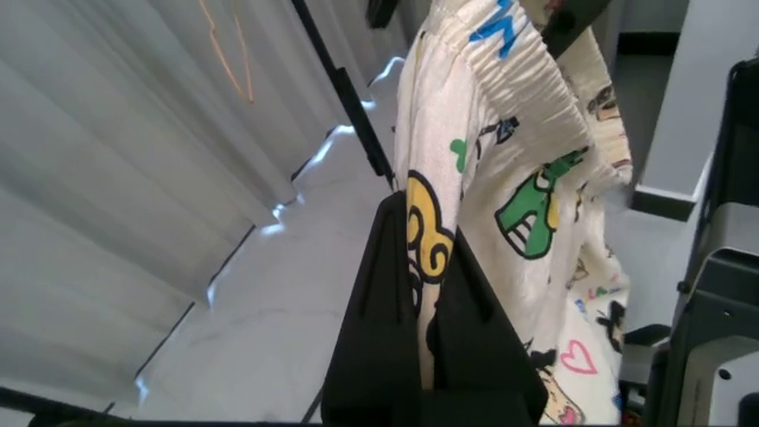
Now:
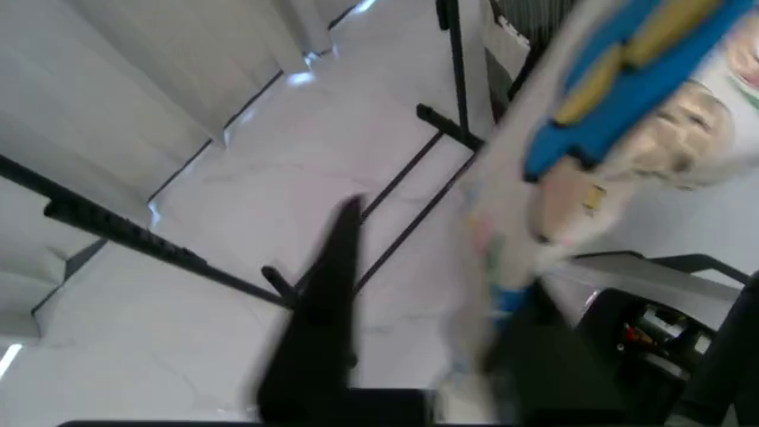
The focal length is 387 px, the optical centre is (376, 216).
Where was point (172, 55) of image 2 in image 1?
[152, 235]
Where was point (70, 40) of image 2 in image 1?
[59, 245]
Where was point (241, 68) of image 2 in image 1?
[216, 231]
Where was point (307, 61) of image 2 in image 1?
[276, 212]
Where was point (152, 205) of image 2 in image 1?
[139, 381]
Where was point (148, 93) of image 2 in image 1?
[131, 273]
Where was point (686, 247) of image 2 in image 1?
[647, 319]
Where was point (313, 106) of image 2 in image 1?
[286, 251]
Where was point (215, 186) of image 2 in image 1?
[201, 348]
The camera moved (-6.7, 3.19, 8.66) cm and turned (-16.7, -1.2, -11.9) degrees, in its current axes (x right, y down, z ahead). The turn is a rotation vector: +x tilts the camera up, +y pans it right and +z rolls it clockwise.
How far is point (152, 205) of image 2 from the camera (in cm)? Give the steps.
Match in image 1: (139, 381)
Lens distortion: small
Without the rotation = (139, 381) rotated by (16.7, 1.2, 11.9) degrees = (148, 212)
Shift in y = 212 - 205 = 7 px, too small to triangulate
Depth by eye ≈ 139.1 cm
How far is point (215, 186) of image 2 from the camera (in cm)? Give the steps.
Match in image 1: (201, 348)
Lens distortion: small
Without the rotation = (201, 348) rotated by (16.7, 1.2, 11.9) degrees = (207, 195)
Shift in y = 195 - 186 = 9 px, too small to triangulate
Depth by eye ≈ 137.9 cm
